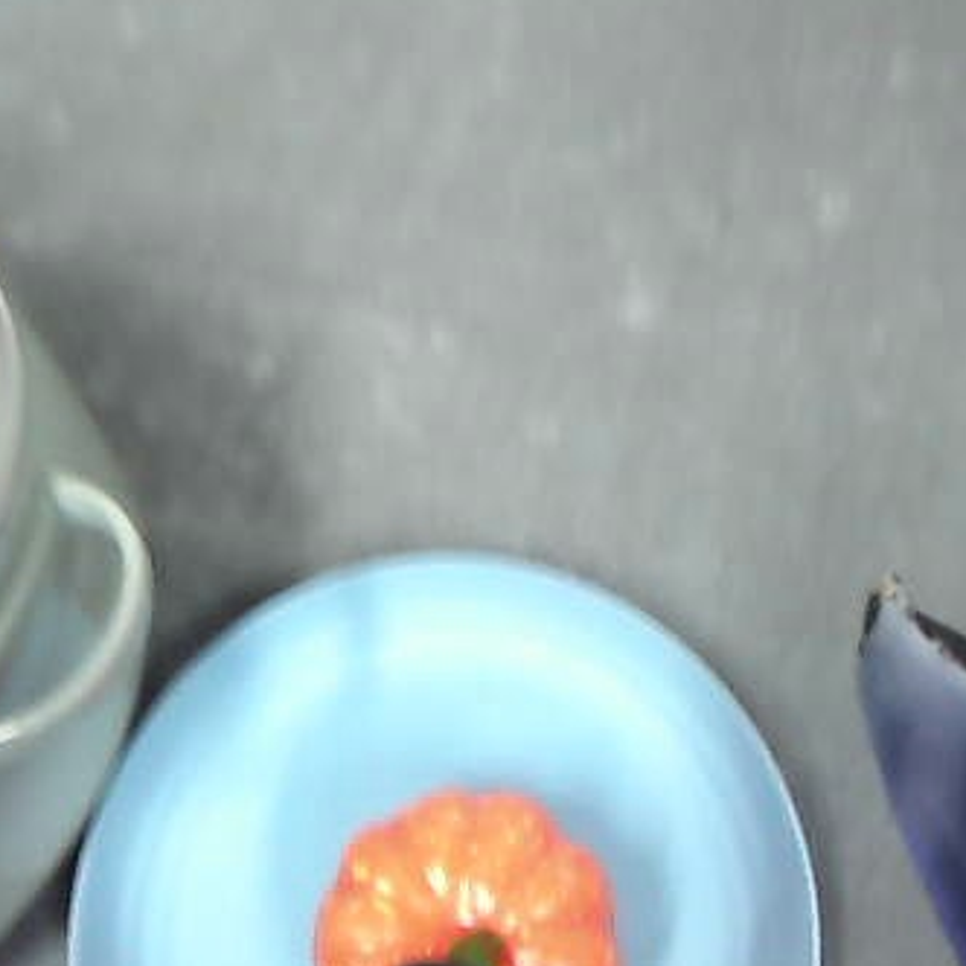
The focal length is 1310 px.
Left or right: which way must the jaws travel to line up with the pumpkin at pixel 472,929?

right

How far away from the viewer does the pumpkin at pixel 472,929 sit? No need to be exact.

314 millimeters

how far up or down should you move the gripper, in its own frame, to line up on the pumpkin at pixel 472,929? No need to be exact.

165 millimeters down

